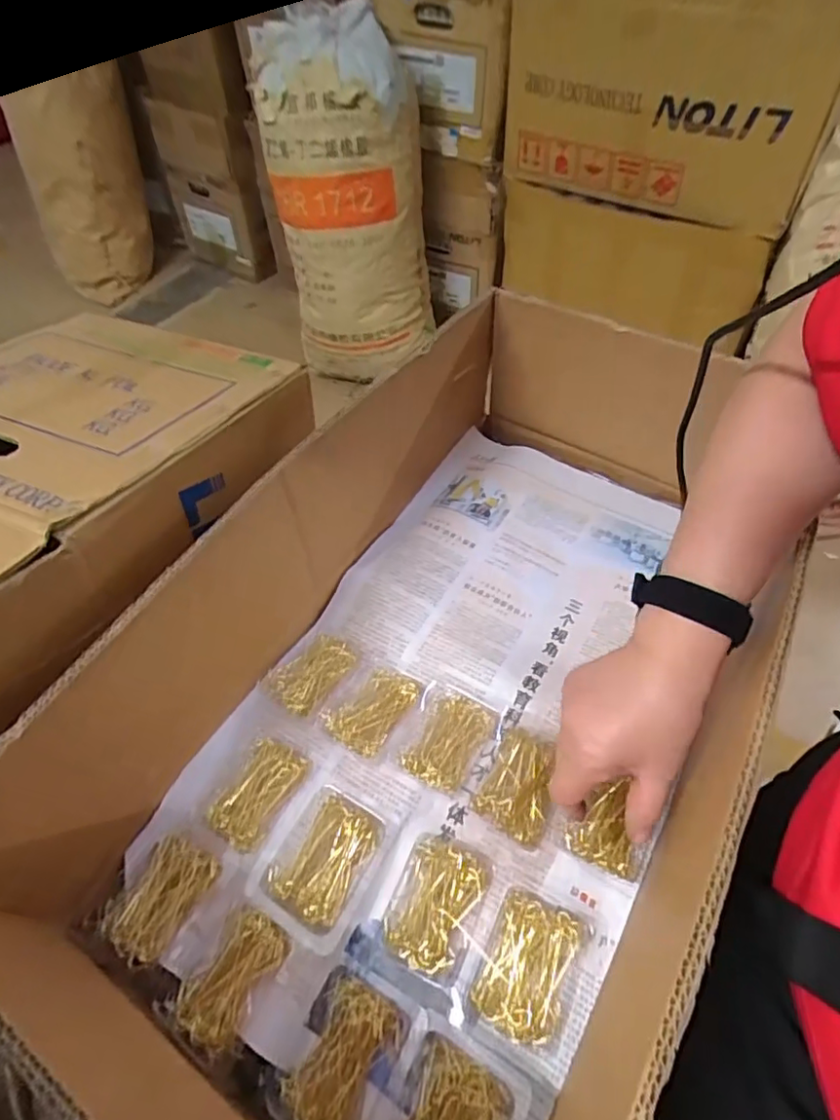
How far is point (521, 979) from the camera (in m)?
0.34
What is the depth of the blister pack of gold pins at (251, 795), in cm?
41.3
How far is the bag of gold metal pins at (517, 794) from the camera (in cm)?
41.4
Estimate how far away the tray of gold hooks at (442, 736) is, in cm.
43.7
